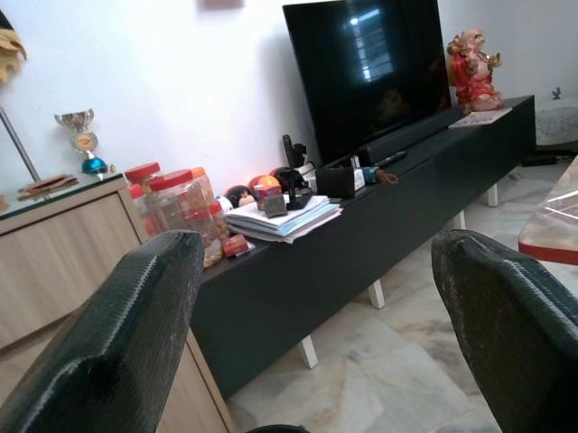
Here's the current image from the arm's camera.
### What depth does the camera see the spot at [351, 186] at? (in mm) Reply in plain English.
Seen from the camera, the spot at [351, 186] lies at a depth of 1217 millimeters.

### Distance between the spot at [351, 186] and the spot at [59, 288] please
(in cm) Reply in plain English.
As the crow flies, the spot at [351, 186] to the spot at [59, 288] is 87.8 centimeters.

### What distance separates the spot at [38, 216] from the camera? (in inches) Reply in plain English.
In camera coordinates, the spot at [38, 216] has a depth of 21.9 inches.

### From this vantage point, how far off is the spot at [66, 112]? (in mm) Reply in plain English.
In this image, the depth of the spot at [66, 112] is roughly 1052 millimeters.

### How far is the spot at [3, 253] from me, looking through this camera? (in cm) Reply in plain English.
The spot at [3, 253] lies at roughly 53.4 centimeters from the camera.

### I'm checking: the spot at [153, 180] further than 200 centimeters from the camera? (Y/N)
N

